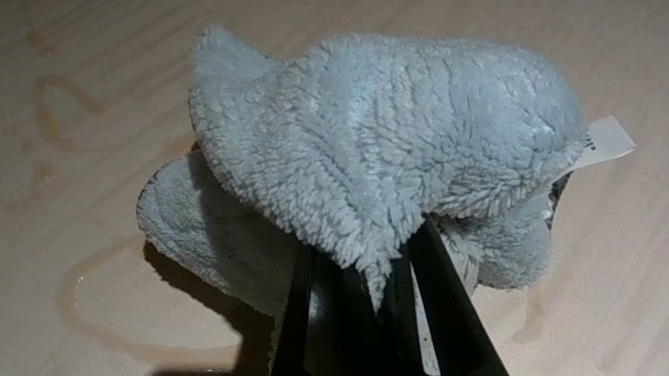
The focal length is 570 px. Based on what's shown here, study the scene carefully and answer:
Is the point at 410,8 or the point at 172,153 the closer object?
the point at 172,153

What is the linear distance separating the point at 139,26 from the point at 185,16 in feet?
0.073

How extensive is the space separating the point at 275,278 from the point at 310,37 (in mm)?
160

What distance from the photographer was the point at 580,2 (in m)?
0.306

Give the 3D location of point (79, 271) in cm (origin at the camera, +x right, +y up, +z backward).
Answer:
(-10.2, -3.3, -22.2)

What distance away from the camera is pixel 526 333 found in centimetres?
22.5

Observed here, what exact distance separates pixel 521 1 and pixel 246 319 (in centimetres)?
21.4

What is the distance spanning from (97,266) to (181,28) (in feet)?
0.399

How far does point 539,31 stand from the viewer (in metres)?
0.294

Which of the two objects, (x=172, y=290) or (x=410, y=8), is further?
(x=410, y=8)

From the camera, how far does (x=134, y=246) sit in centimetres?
22.8

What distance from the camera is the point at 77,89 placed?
0.846 feet

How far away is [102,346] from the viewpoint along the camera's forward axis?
0.690 ft

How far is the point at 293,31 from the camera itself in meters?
0.280

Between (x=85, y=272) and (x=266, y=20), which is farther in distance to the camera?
(x=266, y=20)

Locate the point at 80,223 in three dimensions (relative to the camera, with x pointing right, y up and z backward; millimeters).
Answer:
(-105, -15, -230)

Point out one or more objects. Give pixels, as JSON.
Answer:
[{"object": "light blue fluffy cloth", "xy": [373, 146]}]

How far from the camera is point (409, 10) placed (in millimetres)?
293
